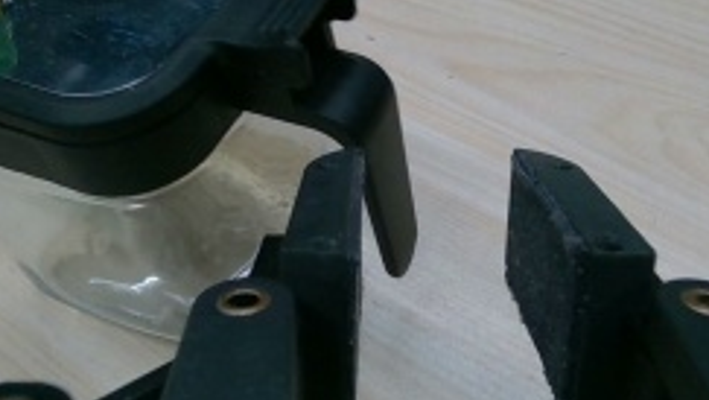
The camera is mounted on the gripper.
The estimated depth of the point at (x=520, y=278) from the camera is 9.4 cm.
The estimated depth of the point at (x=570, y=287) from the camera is 7.4 cm.
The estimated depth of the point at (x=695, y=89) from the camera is 22.1 cm.
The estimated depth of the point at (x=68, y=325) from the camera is 17.7 cm.
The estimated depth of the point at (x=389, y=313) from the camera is 17.4 cm.
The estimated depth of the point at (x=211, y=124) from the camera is 11.6 cm.
